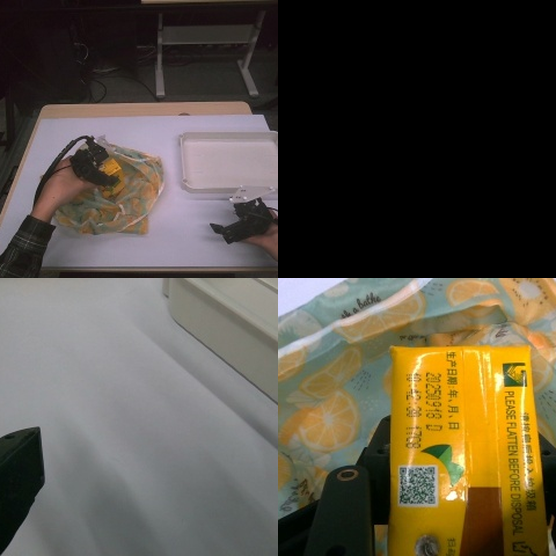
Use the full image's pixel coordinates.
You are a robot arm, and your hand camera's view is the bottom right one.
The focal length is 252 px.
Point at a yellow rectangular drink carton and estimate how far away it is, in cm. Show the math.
Position in the image: (468, 452)
Edges: (389, 451), (539, 451)
Apparent size = 539 - 389 = 150 px
Real size ~ 4.2 cm
Distance = focal length * real size / apparent size = 252 * 4.2 / 150 = 7.1 cm
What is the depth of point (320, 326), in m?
0.141
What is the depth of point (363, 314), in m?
0.138
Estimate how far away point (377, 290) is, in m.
0.144
